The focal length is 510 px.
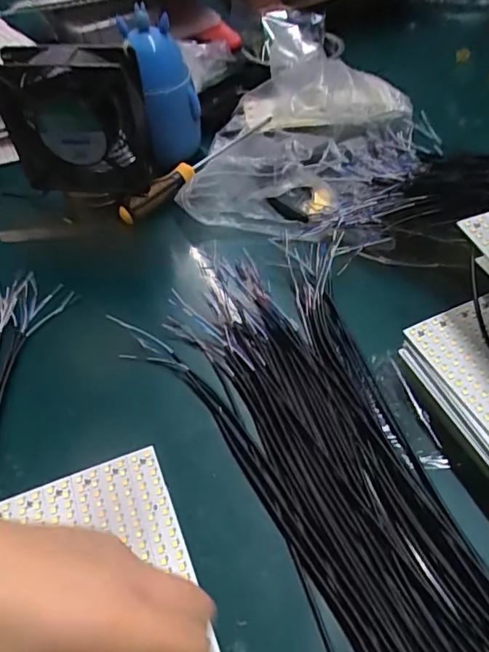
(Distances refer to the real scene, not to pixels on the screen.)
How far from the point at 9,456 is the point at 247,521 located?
0.559ft

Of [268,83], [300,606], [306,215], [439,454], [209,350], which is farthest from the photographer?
[268,83]

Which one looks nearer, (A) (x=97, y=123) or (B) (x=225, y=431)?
(B) (x=225, y=431)

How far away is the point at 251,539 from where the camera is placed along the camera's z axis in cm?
31.1

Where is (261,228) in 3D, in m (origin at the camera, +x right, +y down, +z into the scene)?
(0.016, -0.091, 0.480)

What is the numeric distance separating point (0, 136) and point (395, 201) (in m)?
0.453

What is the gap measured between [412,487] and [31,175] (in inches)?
17.08

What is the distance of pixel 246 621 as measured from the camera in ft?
0.938

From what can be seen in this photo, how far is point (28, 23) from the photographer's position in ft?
2.088

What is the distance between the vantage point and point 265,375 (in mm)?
377

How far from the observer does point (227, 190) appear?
0.511m

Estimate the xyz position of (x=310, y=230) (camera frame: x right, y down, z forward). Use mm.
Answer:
(60, -88, 472)

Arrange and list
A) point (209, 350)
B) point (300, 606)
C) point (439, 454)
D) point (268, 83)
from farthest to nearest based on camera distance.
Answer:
point (268, 83) > point (209, 350) > point (439, 454) > point (300, 606)

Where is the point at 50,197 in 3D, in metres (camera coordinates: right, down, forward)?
(-0.191, -0.127, 0.507)

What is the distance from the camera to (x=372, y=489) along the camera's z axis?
1.050 feet

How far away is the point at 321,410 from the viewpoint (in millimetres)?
357

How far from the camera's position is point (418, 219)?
41.5 cm

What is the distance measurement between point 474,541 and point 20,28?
74.2 cm

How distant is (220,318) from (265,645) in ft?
0.736

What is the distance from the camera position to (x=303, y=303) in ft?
1.399

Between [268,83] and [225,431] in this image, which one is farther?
[268,83]

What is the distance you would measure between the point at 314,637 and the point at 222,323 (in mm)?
222

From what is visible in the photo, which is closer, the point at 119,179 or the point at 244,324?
the point at 244,324
